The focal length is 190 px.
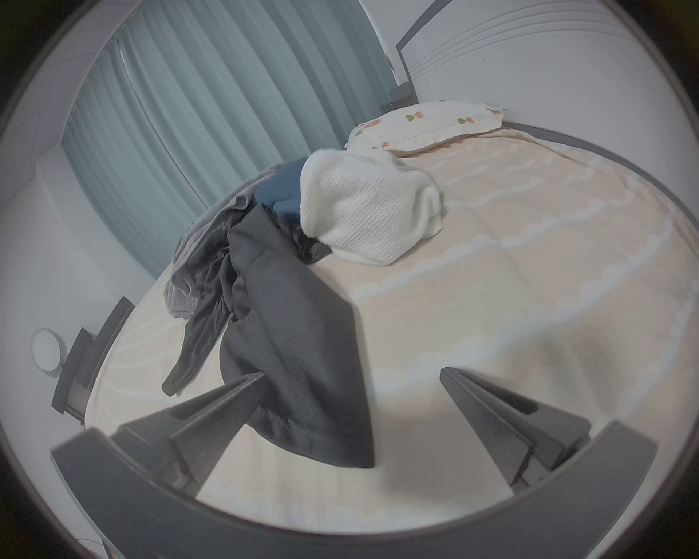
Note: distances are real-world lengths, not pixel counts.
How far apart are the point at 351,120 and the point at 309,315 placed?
1.43m

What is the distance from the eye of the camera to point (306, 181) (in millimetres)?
136

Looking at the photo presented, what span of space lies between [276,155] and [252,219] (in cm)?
126.8

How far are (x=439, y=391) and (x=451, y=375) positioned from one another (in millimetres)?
16

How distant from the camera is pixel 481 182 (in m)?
0.21

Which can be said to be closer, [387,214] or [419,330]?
[419,330]

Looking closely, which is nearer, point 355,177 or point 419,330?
point 419,330

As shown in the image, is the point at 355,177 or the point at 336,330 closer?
the point at 336,330

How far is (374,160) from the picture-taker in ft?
0.59

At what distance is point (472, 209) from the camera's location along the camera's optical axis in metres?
0.18

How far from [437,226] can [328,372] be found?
161mm

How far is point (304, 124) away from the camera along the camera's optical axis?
100.8 centimetres

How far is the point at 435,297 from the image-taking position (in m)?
0.13

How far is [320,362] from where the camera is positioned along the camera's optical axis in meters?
0.11

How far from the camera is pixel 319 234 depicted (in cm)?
19.0

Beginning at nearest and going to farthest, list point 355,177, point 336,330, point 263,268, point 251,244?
point 336,330 → point 355,177 → point 263,268 → point 251,244

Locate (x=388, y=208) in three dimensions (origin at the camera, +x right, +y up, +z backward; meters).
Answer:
(0.033, 0.059, -0.149)

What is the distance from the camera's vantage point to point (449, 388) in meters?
0.08

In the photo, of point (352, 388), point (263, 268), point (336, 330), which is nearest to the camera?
point (352, 388)

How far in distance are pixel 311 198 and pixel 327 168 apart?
0.093ft

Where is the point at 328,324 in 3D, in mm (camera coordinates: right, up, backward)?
(-14, -30, -123)

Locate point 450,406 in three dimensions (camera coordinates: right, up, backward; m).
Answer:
(0.052, -0.065, -0.079)

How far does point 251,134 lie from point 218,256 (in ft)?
4.28
